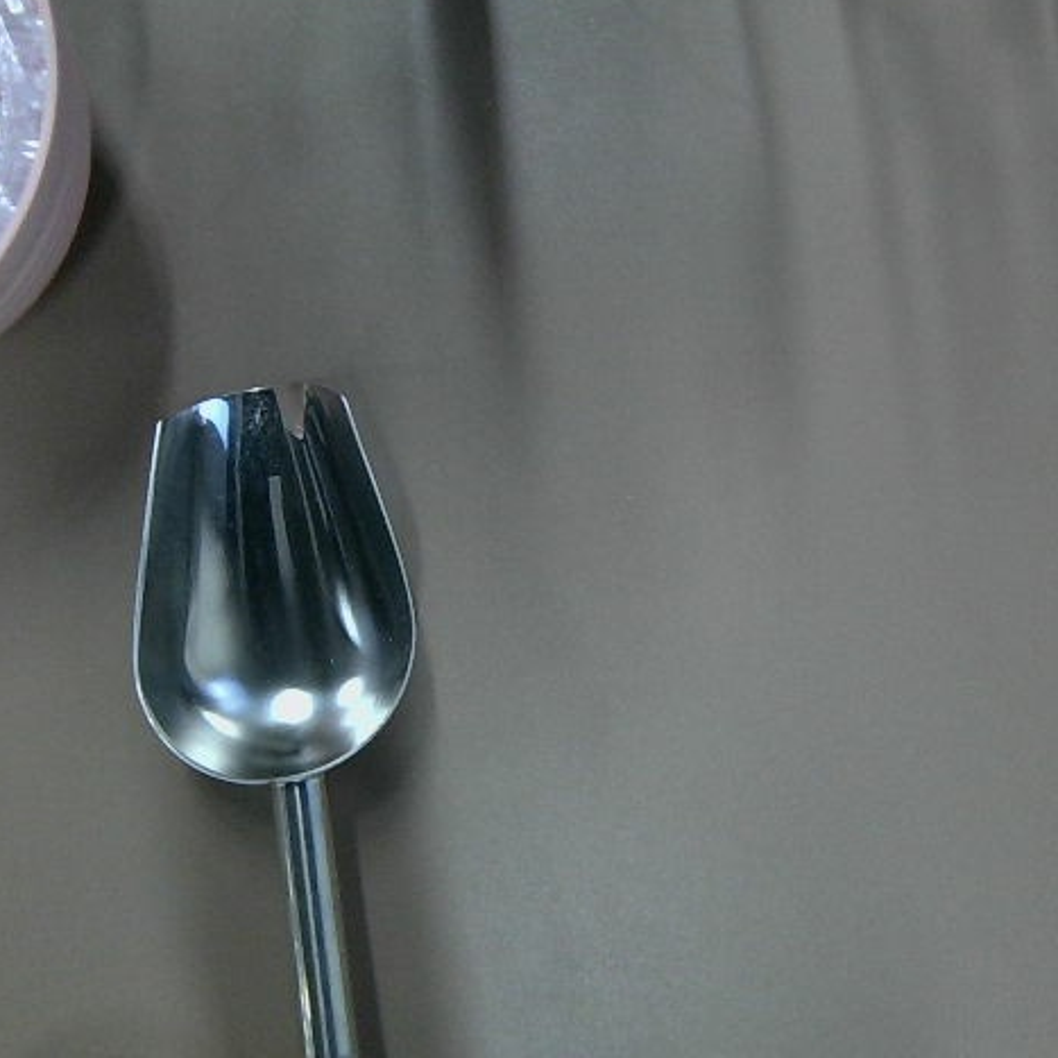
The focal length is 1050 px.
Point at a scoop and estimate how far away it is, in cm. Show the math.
Pixel: (272, 599)
Edges: (145, 710), (380, 726)
Size in pixels = √((380 − 145)² + (726 − 710)²) = 236 px
Physical size ≈ 8.1 cm
Depth = focal length × physical size ÷ size in pixels = 1050 × 8.1 ÷ 236 = 36.0 cm
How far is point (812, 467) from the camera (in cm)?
41.7
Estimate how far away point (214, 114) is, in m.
0.411
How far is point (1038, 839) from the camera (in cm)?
41.6
